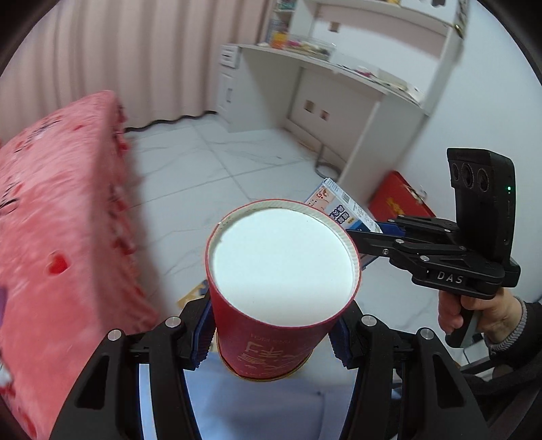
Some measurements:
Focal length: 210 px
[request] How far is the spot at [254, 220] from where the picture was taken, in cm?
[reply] 8 cm
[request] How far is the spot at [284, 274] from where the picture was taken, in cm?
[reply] 7 cm
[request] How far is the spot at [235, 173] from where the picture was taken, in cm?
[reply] 119 cm
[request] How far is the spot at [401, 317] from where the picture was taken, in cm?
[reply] 80 cm
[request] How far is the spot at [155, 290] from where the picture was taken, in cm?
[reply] 69 cm
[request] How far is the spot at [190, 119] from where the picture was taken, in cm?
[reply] 157 cm
